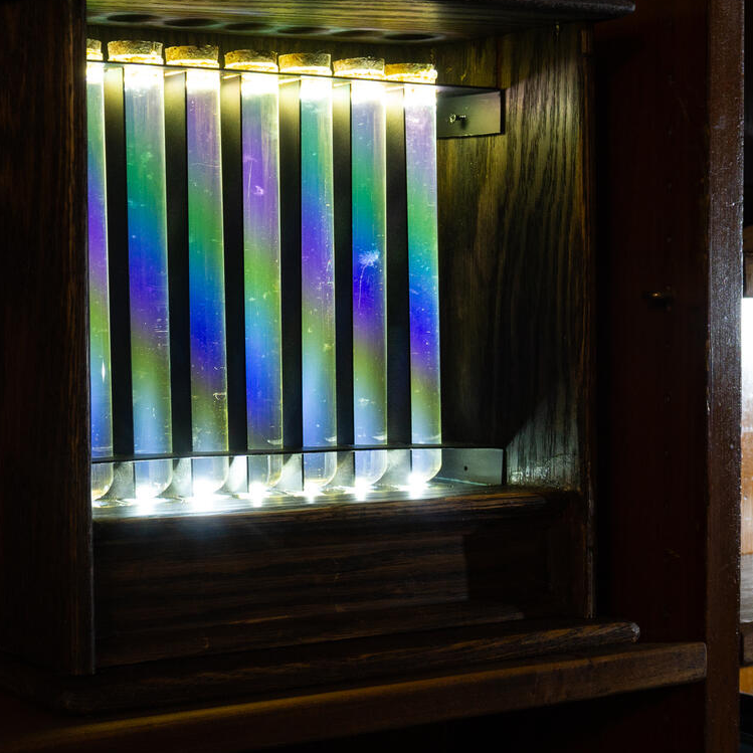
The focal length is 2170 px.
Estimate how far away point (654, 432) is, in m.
0.91
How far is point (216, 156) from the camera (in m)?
0.85
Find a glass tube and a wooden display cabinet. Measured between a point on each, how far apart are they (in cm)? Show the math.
Glass tube: pixel (100, 281), depth: about 82.7 cm
Wooden display cabinet: pixel (272, 548), depth: about 83.7 cm
Gap across the image: about 12.2 cm
Depth gap = 83.7 - 82.7 = 1.0 cm
Straight-line distance = sqrt(gap across the image^2 + depth gap^2) = sqrt(12.2^2 + 1.0^2) = 12.2 cm
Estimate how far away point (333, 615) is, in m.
0.85
